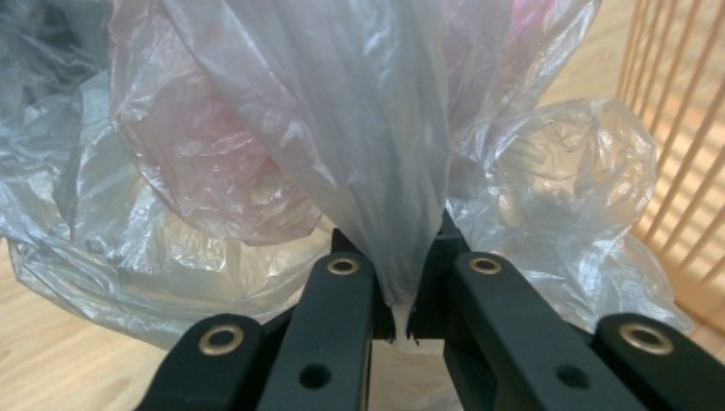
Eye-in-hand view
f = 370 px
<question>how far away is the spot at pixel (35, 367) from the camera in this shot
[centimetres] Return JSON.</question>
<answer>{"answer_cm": 21.8}</answer>
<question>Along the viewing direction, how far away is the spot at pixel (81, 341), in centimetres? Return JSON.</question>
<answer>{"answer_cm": 22.5}</answer>
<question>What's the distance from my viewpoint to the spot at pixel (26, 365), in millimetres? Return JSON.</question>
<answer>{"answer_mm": 219}</answer>
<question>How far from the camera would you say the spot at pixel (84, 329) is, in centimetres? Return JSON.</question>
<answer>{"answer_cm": 23.1}</answer>
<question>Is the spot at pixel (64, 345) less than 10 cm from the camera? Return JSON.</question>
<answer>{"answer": false}</answer>
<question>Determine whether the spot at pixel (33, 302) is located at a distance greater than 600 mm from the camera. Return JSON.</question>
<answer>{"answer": false}</answer>
